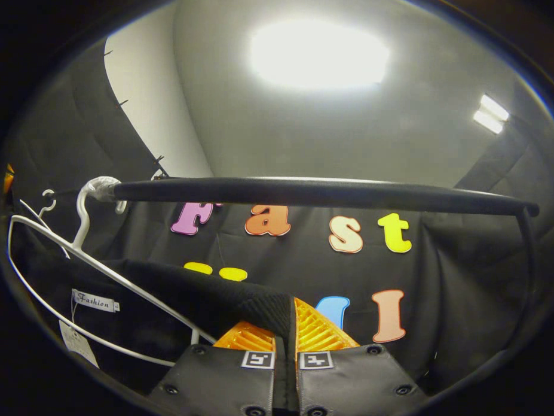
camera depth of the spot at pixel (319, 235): 85 centimetres
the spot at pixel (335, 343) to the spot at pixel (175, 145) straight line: 222 centimetres
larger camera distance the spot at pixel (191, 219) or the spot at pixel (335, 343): the spot at pixel (191, 219)
